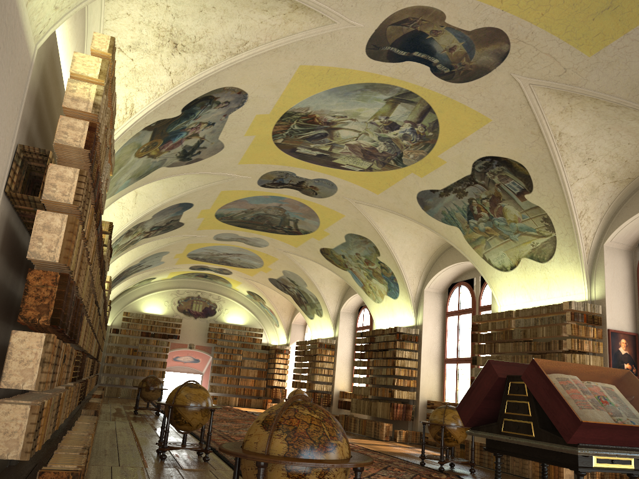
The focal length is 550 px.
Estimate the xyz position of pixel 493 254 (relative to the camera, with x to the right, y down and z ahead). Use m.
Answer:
(4.77, 0.10, 15.13)

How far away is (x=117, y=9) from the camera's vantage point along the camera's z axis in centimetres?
810

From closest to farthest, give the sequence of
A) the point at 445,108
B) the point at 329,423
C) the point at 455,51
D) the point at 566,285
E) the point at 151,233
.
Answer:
the point at 329,423
the point at 455,51
the point at 445,108
the point at 566,285
the point at 151,233

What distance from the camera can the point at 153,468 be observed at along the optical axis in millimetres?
9062

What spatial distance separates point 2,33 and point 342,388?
24158 mm

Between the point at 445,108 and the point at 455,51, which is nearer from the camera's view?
the point at 455,51

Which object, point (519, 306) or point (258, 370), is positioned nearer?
point (519, 306)

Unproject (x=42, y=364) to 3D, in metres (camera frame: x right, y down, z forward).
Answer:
(-2.41, 0.99, 4.83)

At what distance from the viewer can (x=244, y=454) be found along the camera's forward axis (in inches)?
161

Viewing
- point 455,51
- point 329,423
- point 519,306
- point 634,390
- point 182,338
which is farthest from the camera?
point 182,338

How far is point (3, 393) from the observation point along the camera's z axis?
675 cm

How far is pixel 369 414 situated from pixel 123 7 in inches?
635

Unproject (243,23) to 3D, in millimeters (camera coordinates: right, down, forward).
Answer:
(-1192, -3573, 8697)

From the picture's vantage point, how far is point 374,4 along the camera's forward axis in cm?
858

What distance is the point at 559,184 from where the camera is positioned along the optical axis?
12049 millimetres

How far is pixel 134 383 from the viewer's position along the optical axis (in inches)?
1246

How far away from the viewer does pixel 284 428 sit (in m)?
4.28

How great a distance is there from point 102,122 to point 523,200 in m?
10.1

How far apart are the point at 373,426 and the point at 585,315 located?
920cm

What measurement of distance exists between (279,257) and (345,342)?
531cm

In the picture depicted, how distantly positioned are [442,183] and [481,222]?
5.03 ft

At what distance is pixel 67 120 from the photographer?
5.31 m

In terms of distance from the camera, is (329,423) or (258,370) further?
(258,370)
